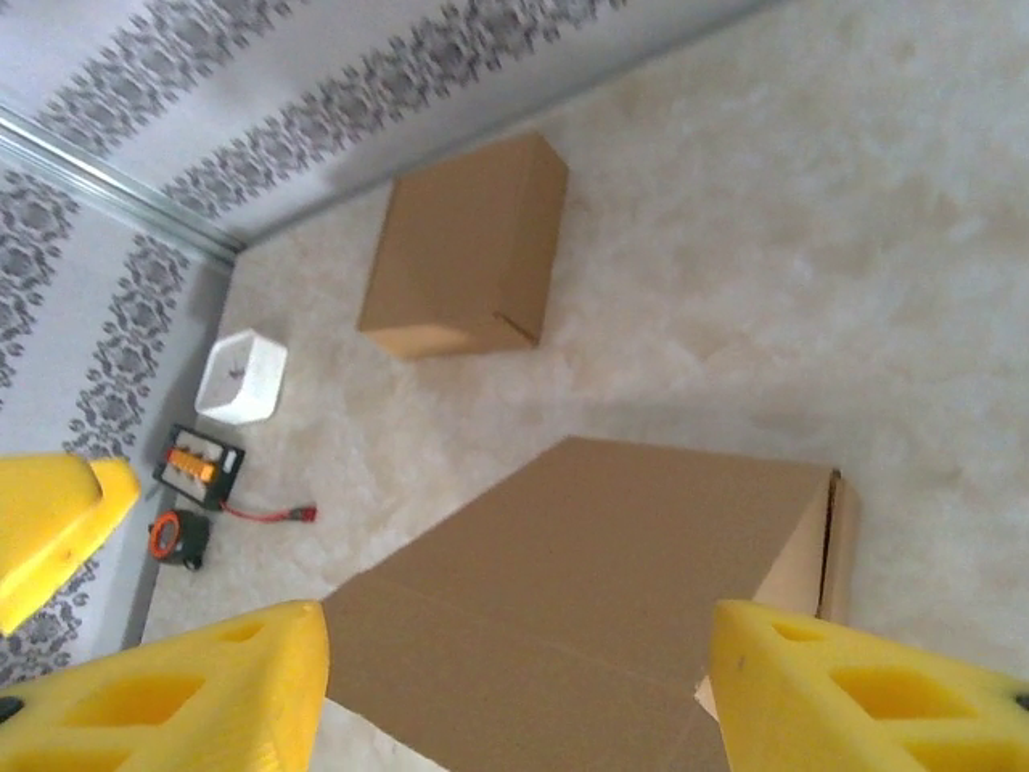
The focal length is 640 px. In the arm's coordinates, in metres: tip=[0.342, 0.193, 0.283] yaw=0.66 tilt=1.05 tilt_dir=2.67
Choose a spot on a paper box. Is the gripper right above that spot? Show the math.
Paper box: pixel (459, 285)
Where the gripper would land: (858, 674)
Offset right in the picture ~ -0.197 m
Offset up in the picture ~ 0.264 m
Picture right, in the arm's axes = (cos(yaw), sin(yaw)) = (cos(0.66), sin(0.66)) = (0.790, 0.613)
Picture up, in the arm's axes = (-sin(yaw), cos(yaw)) = (-0.613, 0.790)
Move = offset right * picture right + offset up * picture up = -0.197 * (0.790, 0.613) + 0.264 * (-0.613, 0.790) = (-0.317, 0.088) m
New position = tip + move = (0.342, 0.193) + (-0.317, 0.088) = (0.025, 0.281) m
Length of the move = sqrt((-0.317)**2 + 0.088**2) = 0.329 m
Lined up (within 0.02 m)? 0.329 >= 0.02, so no
